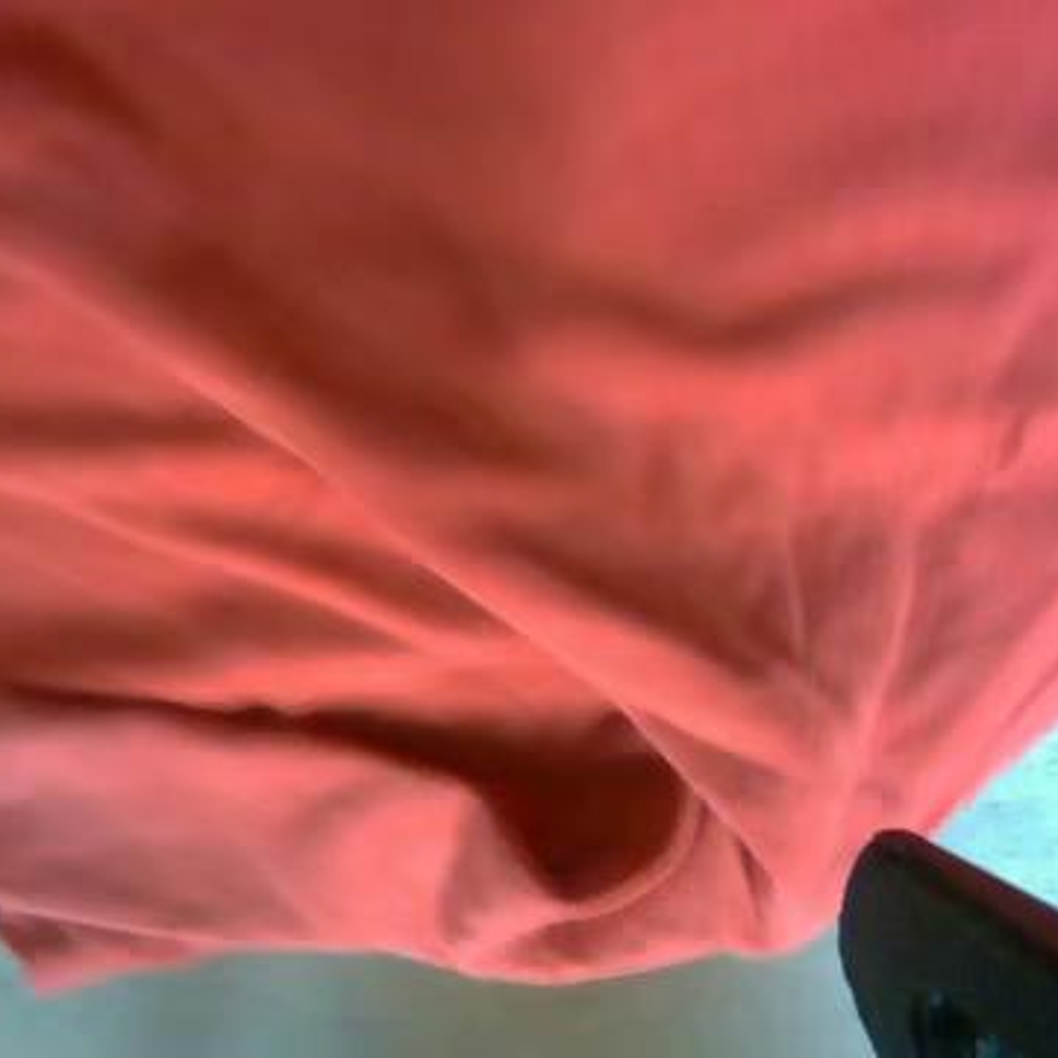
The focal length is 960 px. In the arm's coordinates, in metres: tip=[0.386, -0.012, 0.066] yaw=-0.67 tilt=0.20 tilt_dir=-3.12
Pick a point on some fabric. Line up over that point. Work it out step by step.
Fabric: pixel (395, 468)
Where the gripper would land: (477, 498)
Gap right in the picture ≈ -0.014 m
Gap up in the picture ≈ 0.004 m
Picture right, in the arm's axes = (cos(yaw), sin(yaw)) = (cos(-0.67), sin(-0.67)) = (0.784, -0.621)
Picture up, in the arm's axes = (-sin(yaw), cos(yaw)) = (0.621, 0.784)
Move = gap right · picture right + gap up · picture up = -0.014 · (0.784, -0.621) + 0.004 · (0.621, 0.784) = (-0.008, 0.012) m
Target = tip + move = (0.386, -0.012) + (-0.008, 0.012) = (0.378, 0.000) m
Length of the move = √((-0.008)² + 0.012²) = 0.014 m
Already lined up (within 0.02 m)? 0.014 < 0.02, so yes
